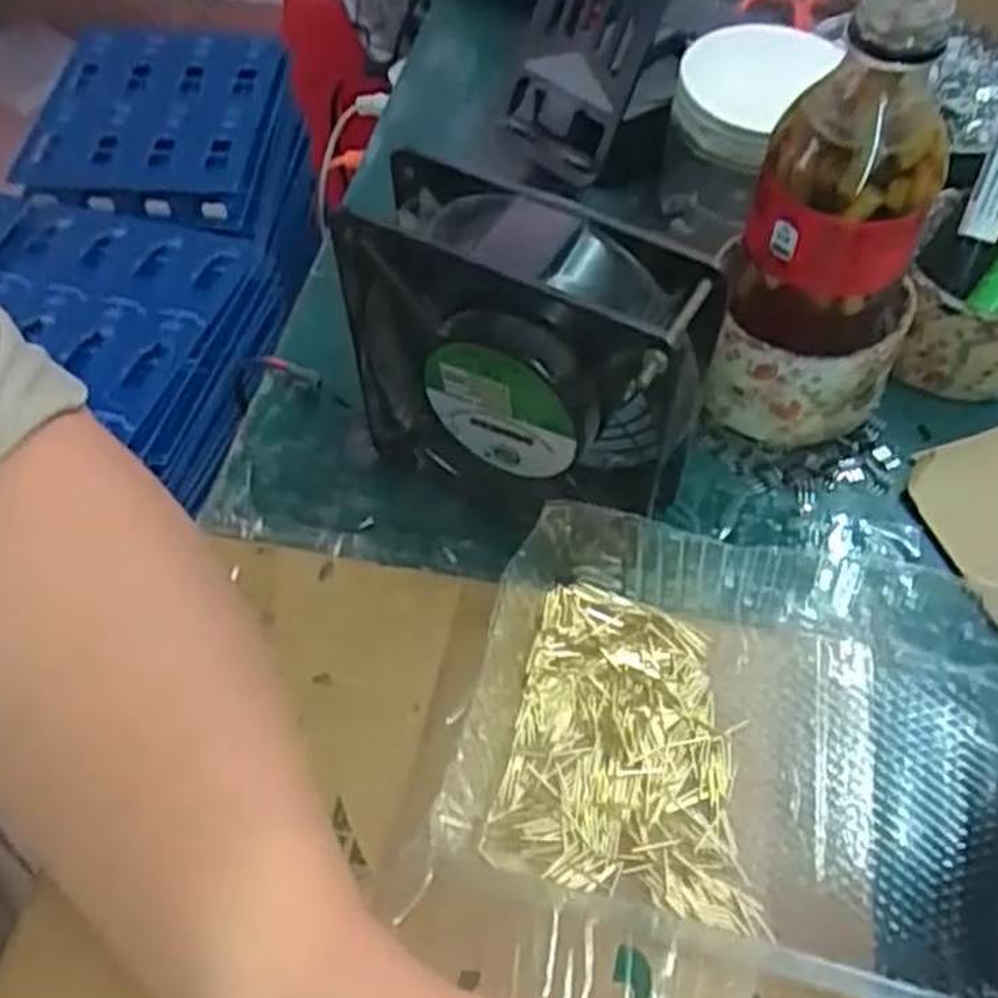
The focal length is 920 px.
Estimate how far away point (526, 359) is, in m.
0.300
